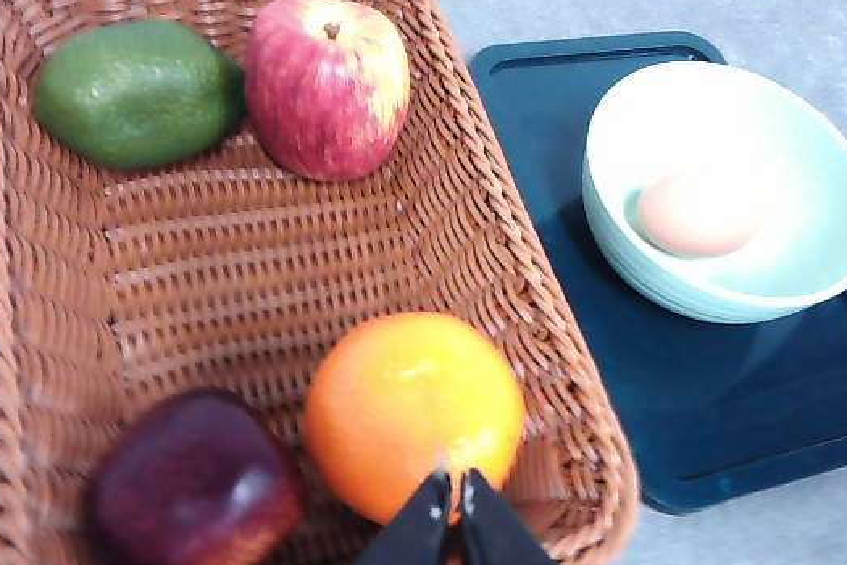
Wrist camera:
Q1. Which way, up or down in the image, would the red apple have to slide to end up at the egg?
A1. Down.

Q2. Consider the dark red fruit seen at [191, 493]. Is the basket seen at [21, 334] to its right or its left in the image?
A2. Left.

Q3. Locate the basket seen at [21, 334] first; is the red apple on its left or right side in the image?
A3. Right.

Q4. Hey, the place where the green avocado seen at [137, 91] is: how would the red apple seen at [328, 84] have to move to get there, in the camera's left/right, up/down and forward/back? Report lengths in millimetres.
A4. Left: 76 millimeters, down: 3 millimeters and forward: 1 millimeter.

